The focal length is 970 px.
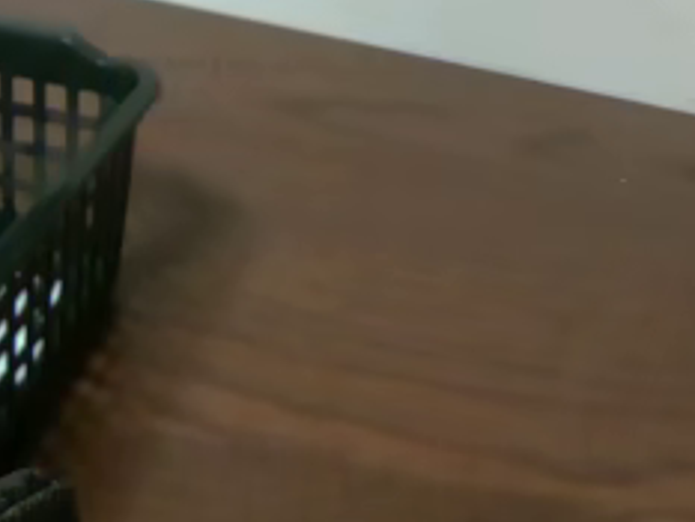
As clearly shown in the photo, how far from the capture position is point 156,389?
0.356 metres

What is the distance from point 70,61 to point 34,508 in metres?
0.298

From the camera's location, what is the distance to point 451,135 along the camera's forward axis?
53.3cm

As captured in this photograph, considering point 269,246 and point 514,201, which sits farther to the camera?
point 514,201

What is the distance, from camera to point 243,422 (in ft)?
1.135

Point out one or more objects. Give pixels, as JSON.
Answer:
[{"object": "black basket", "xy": [31, 165]}]

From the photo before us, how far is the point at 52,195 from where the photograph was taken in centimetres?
31.2

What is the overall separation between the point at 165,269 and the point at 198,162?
0.088 metres

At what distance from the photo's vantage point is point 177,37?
59.9 centimetres

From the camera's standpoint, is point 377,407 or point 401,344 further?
point 401,344

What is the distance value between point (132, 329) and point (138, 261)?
0.143 ft

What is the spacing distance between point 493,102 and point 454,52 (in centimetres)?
5.4

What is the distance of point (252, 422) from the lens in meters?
0.346

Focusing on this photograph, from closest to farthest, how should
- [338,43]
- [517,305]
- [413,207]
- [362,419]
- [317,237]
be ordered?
[362,419] < [517,305] < [317,237] < [413,207] < [338,43]

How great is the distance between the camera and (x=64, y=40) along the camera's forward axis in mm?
371

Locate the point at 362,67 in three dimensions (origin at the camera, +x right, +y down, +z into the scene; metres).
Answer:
(0.010, -0.118, 0.594)

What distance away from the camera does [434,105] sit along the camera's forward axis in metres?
0.561

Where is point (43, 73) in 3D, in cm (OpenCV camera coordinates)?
(-10.9, -6.9, 37.6)
